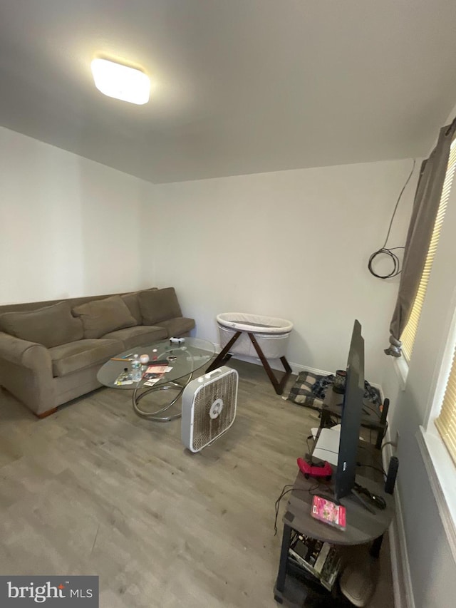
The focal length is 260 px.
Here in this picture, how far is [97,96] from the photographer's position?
1.80 m

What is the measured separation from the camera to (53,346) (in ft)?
8.20

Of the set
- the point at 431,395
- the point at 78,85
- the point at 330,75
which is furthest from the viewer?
the point at 78,85

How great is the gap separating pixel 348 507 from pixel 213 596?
2.27 feet

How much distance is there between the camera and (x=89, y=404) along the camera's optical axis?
2.38 m

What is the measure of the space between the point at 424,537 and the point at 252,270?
2786 millimetres

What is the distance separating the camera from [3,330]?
2301 mm

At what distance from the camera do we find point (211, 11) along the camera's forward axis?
1103 mm

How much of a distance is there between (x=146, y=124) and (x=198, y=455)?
2595mm

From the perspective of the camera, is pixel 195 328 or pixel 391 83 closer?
pixel 391 83

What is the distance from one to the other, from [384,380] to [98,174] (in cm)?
408

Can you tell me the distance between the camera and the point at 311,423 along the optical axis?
2318 millimetres

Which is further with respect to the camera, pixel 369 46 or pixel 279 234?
pixel 279 234

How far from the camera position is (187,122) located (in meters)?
2.06

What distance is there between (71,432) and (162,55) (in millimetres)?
2528

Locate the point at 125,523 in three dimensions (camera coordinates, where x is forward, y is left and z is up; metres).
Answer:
(1.37, 0.54, -1.15)

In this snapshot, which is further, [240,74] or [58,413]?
[58,413]

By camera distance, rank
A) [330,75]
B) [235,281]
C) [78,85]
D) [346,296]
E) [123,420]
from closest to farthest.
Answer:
[330,75] → [78,85] → [123,420] → [346,296] → [235,281]

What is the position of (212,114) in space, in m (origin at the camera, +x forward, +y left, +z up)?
(1.91, 0.11, 1.39)

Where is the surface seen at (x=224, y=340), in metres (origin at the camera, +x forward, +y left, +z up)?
(3.01, 0.05, -0.42)

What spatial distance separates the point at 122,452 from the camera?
1.84 metres

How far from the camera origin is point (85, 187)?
125 inches

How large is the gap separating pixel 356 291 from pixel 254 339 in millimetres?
1234
